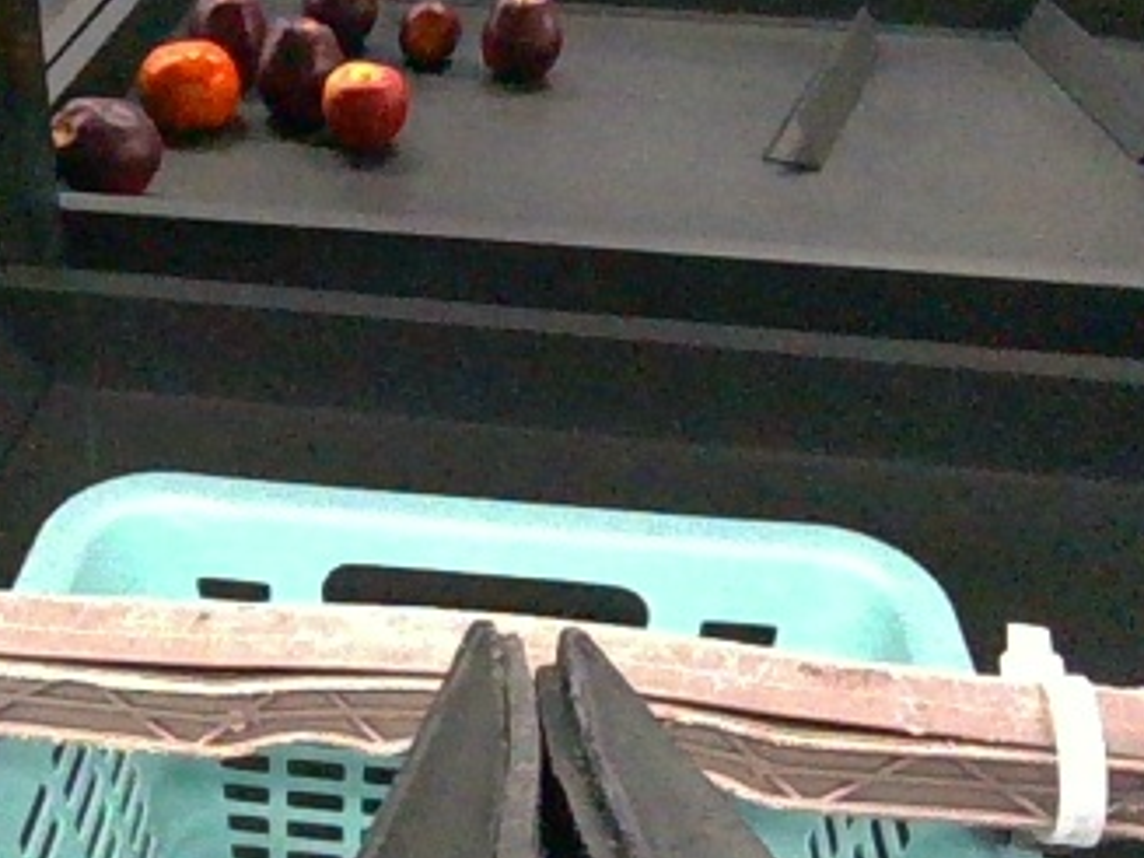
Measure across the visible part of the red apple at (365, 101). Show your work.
True span ≈ 7.8 cm
Edges: (365, 61), (365, 152)
Apparent span = 152 - 61 = 91 px
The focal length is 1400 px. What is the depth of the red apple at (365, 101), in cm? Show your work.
Depth = focal length · true span / apparent span = 1400 · 7.8 / 91 = 120.0 cm
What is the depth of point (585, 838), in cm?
7.8
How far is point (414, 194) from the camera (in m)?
1.14
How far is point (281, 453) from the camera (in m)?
0.82
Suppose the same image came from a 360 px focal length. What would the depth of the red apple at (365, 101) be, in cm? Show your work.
Depth = focal length · true span / apparent span = 360 · 7.8 / 91 = 30.9 cm
